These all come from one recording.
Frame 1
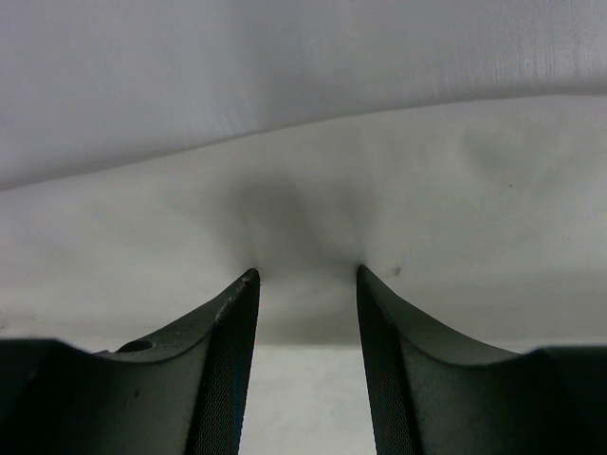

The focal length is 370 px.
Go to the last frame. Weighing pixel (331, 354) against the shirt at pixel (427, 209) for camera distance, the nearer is the shirt at pixel (427, 209).
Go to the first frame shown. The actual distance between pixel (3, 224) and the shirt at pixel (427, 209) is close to 7.7 inches.
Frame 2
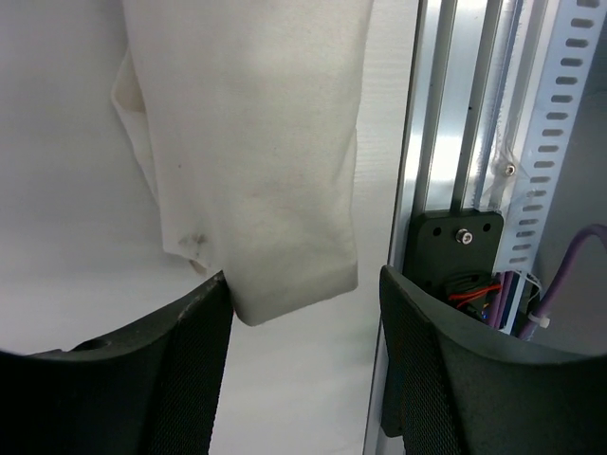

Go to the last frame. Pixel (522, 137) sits 9.7 inches from the camera.
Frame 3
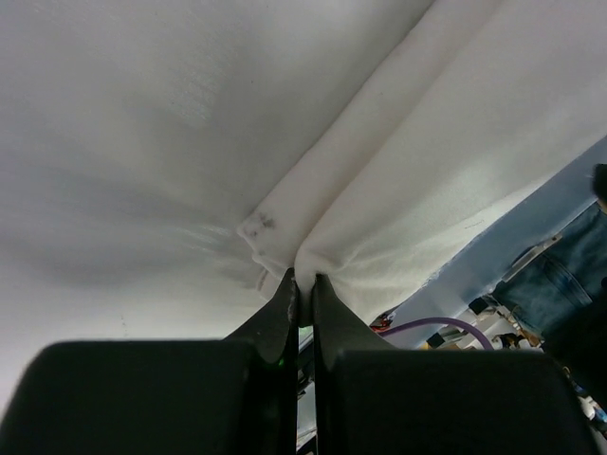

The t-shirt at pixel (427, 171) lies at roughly 5.1 inches from the camera.
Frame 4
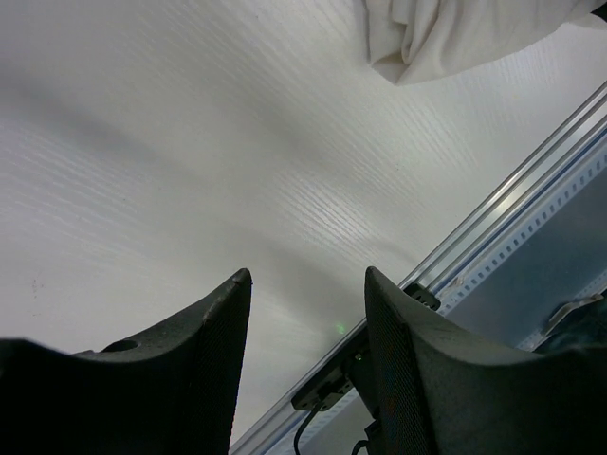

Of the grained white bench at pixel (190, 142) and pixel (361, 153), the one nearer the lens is the grained white bench at pixel (190, 142).
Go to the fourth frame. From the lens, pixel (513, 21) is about 7.4 inches away.
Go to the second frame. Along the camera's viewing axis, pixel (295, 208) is 5.0 inches out.
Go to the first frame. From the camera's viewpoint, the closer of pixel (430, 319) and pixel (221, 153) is pixel (430, 319).
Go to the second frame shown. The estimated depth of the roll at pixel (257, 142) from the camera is 4.6 inches.
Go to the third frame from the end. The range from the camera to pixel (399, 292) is 4.6 inches.
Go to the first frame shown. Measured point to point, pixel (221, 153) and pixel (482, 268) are 4.2 inches apart.
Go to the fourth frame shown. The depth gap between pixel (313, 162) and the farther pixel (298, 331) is 4.3 inches.
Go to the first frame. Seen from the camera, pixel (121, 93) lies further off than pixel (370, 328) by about 0.9 inches.
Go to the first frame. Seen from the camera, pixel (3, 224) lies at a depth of 7.0 inches.
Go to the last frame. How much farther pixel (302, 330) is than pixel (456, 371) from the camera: 11.7 inches.
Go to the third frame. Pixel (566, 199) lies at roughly 19.9 inches from the camera.
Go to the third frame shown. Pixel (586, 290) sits 32.5 inches from the camera.
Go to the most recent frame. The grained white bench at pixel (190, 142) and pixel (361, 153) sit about 4.5 inches from each other.
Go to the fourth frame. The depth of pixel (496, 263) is 17.5 inches.
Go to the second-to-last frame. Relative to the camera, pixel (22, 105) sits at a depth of 3.0 inches.
